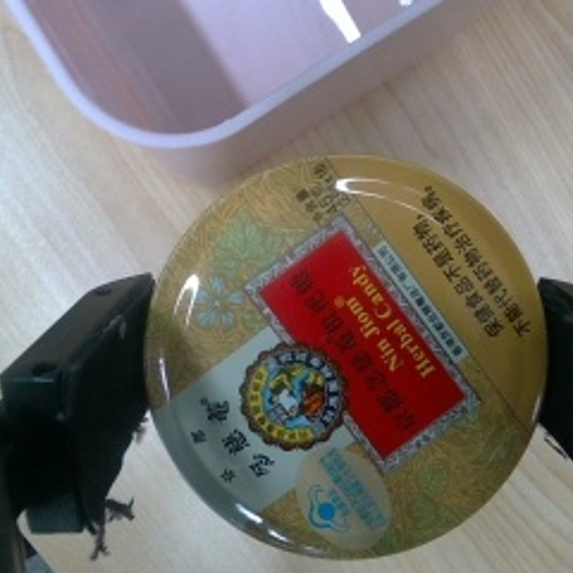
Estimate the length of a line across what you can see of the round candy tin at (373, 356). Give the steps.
Actual span ≈ 6.5 cm
Opposite edges: (146, 356), (545, 356)
Apparent span = 545 − 146 = 399 px
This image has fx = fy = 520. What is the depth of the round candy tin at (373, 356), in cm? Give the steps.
Depth = focal length × actual span ÷ apparent span = 520 × 6.5 ÷ 399 = 8.5 cm
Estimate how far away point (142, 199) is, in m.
0.23
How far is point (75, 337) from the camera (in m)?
0.07
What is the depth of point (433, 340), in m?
0.08
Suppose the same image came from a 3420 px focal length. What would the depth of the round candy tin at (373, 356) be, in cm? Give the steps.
Depth = focal length × actual span ÷ apparent span = 3420 × 6.5 ÷ 399 = 55.7 cm
